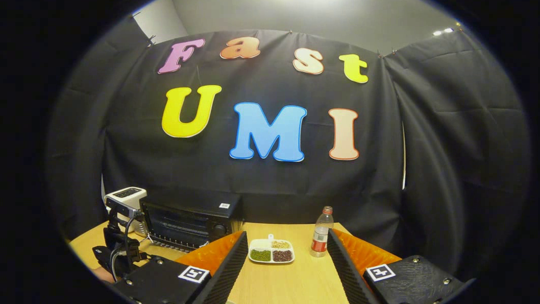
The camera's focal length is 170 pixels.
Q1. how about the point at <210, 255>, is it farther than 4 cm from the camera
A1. Yep

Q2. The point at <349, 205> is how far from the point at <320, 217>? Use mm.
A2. About 375 mm apart.

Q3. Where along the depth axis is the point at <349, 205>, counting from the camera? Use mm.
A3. About 724 mm.

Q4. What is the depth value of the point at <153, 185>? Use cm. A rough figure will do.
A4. 73 cm.

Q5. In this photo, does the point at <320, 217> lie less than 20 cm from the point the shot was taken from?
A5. Nope

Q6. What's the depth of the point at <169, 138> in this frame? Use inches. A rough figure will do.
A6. 29 in from the camera.

